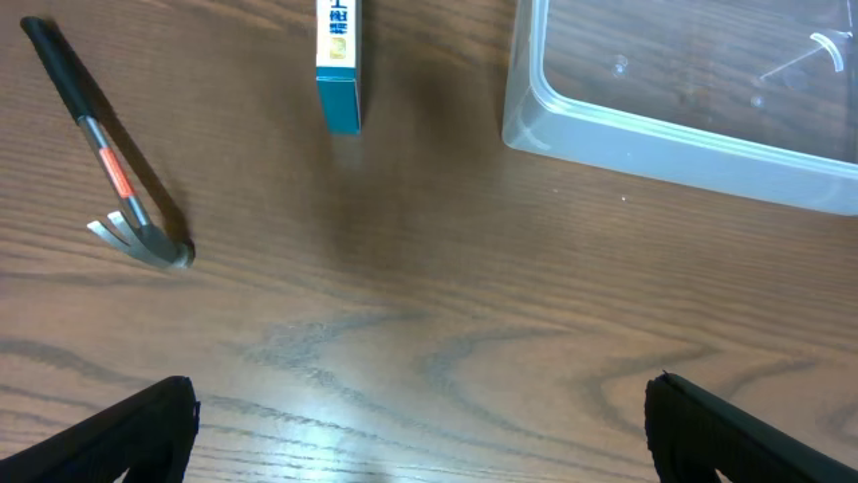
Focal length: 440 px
**Question:** Which way must you shift to be aligned with the hammer near (144, 242): left or right?
**Answer:** left

**Question:** Please tell me the depth of the hammer near (144, 242) as seen from the camera. I need it in cm.
**Answer:** 23.8

